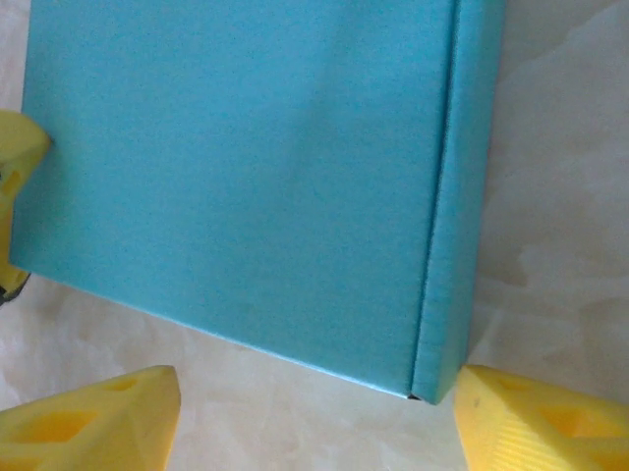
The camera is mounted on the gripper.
<question>The teal box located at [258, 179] is how far from the camera, in millimeters? No need to be exact. Leave out the unit.</question>
<answer>103</answer>
<question>Distance and direction, both horizontal and vertical, from the gripper's aim to the teal box, in millimeters? No need to be exact.</question>
<answer>15 left, 42 up</answer>
